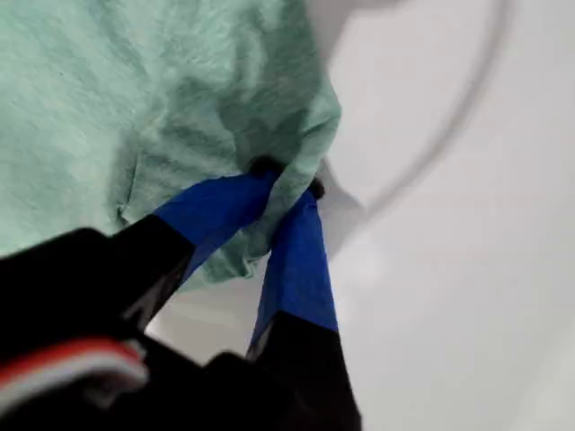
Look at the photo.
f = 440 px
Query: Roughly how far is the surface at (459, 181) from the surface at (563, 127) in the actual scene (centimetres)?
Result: 4.1 centimetres
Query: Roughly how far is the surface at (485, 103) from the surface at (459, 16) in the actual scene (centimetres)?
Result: 3.3 centimetres
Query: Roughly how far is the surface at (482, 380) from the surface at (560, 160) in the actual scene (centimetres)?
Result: 12.8 centimetres
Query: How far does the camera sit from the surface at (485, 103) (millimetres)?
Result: 166 millimetres
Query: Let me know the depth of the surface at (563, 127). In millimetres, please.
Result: 165 millimetres
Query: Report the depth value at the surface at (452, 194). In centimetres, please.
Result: 18.7 centimetres
